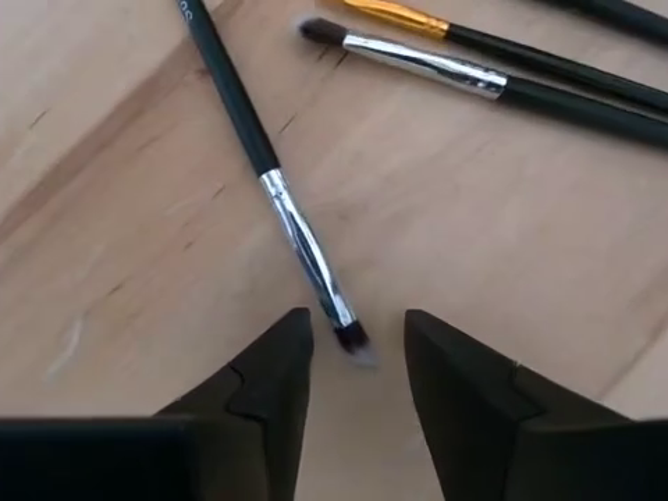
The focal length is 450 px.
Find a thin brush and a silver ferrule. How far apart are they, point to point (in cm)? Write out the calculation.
Thin brush: at (594, 81), depth ≈ 10.5 cm
Silver ferrule: at (294, 223), depth ≈ 10.4 cm
Gap in the image plane ≈ 7.9 cm
Depth gap = 10.5 − 10.4 = 0.1 cm
Straight-line distance = √(gap in the image plane² + depth gap²) = √(7.9² + 0.1²) = 7.9 cm
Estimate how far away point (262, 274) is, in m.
0.105
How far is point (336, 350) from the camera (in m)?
0.105
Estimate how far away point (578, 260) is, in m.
0.107
